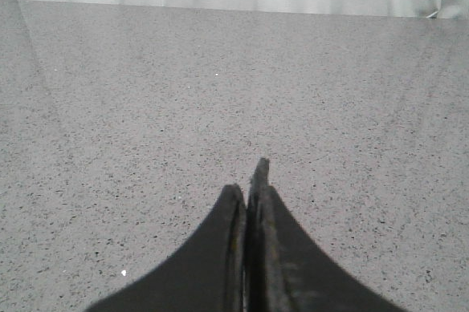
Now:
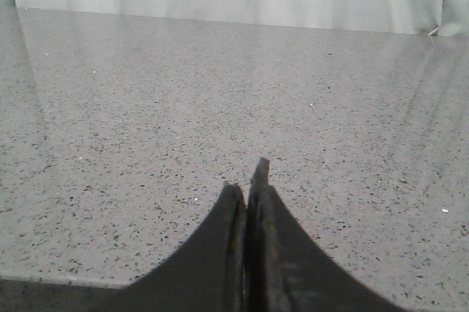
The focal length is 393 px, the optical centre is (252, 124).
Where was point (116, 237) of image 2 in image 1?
hidden
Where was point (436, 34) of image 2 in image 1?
[435, 16]
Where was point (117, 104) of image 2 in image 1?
[126, 134]
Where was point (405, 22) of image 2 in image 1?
[404, 6]
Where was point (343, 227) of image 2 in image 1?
hidden
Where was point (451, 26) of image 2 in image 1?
[451, 8]
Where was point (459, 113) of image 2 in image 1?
[443, 130]
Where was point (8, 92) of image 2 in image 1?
[25, 123]
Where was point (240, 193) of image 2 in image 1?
on the gripper
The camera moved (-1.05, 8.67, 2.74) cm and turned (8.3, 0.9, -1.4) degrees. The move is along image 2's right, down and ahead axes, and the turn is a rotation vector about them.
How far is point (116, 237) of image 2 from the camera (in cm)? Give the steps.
Same point in image 1: hidden, so can't triangulate
Depth ~ 21.8 cm
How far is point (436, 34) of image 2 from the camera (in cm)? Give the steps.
Same point in image 1: (435, 16)
Lens distortion: small
Without the rotation = (435, 16) rotated by (-8.3, -0.9, 1.4) degrees = (424, 80)
Parallax in y = 80 - 34 = 46 px
Pixels from centre = 80 - 124 = -44 px
Depth = (focal length * move down - pixels from centre * move ahead) / parallax = (393 * 8.67 - (-44) * 2.74) / 46 = (3407.31 - (-120.56)) / 46 = 3527.87 / 46 = 76.7 cm
